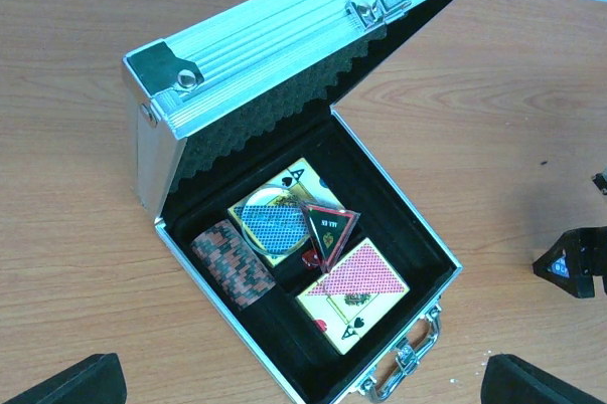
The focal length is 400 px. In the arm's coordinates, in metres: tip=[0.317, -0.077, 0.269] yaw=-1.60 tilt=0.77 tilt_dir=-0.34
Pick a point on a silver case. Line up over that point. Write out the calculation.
Silver case: at (234, 53)
Spot straight below the gripper: (215, 359)
Offset right in the image ≈ -0.020 m (measured in the arm's xy plane; from this camera angle, the point appears right of the landing spot)
Offset up in the image ≈ 0.103 m
Image right, in the arm's axes = (cos(yaw), sin(yaw)) = (cos(-1.60), sin(-1.60)) = (-0.029, -1.000)
Image up, in the arm's axes = (-sin(yaw), cos(yaw)) = (1.000, -0.029)
Move = offset right · image right + offset up · image up = -0.020 · (-0.029, -1.000) + 0.103 · (1.000, -0.029) = (0.104, 0.017) m
Goal = tip + move = (0.317, -0.077) + (0.104, 0.017) = (0.421, -0.060) m
Distance to move = √(0.104² + 0.017²) = 0.105 m
Lined up already (within 0.02 m)? 0.105 ≥ 0.02, so no
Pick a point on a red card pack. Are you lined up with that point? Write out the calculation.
Red card pack: at (352, 289)
Spot straight below the gripper: (215, 359)
Offset right in the image ≈ 0.115 m
Offset up in the image ≈ 0.061 m
Image right, in the arm's axes = (cos(yaw), sin(yaw)) = (cos(-1.60), sin(-1.60)) = (-0.029, -1.000)
Image up, in the arm's axes = (-sin(yaw), cos(yaw)) = (1.000, -0.029)
Move = offset right · image right + offset up · image up = 0.115 · (-0.029, -1.000) + 0.061 · (1.000, -0.029) = (0.058, -0.117) m
Goal = tip + move = (0.317, -0.077) + (0.058, -0.117) = (0.375, -0.194) m
Distance to move = √(0.058² + (-0.117)²) = 0.131 m
Lined up (within 0.02 m)? 0.131 ≥ 0.02, so no
